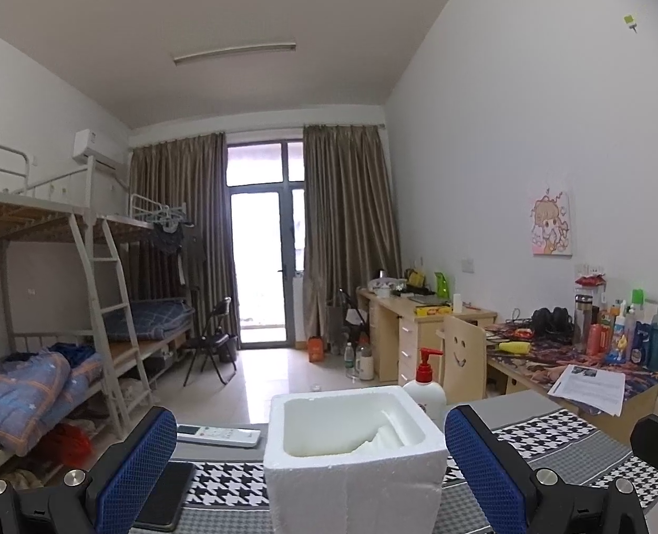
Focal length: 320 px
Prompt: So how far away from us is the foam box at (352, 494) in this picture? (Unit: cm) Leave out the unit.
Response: 24.1

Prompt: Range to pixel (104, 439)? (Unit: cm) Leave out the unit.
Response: 149.6

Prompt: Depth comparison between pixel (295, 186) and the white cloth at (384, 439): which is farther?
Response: pixel (295, 186)

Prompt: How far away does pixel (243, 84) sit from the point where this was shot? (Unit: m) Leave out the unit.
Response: 3.170

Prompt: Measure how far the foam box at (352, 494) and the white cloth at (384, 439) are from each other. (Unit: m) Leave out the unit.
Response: 0.149

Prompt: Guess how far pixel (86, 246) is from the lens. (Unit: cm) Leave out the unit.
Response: 152.1

